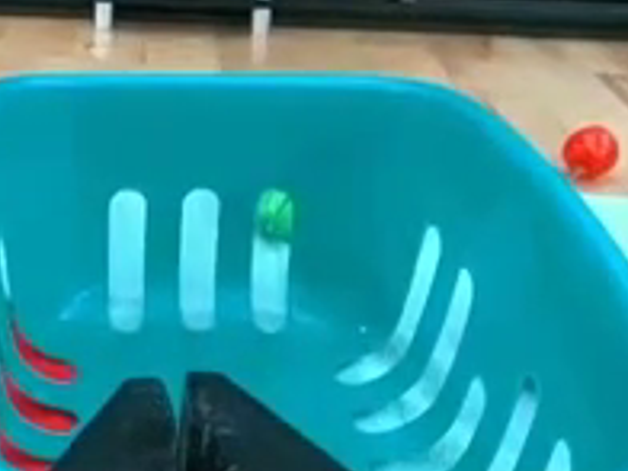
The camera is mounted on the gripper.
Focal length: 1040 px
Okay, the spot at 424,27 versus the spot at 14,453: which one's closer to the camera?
Going with the spot at 14,453.

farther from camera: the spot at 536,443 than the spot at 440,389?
no

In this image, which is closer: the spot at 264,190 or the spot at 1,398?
The spot at 1,398 sits closer.

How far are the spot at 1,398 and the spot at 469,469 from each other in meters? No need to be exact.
Looks like 0.14 metres.

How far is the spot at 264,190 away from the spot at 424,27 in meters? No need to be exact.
Just about 0.39 metres.

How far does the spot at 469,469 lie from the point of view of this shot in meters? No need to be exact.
Close to 0.31 metres.

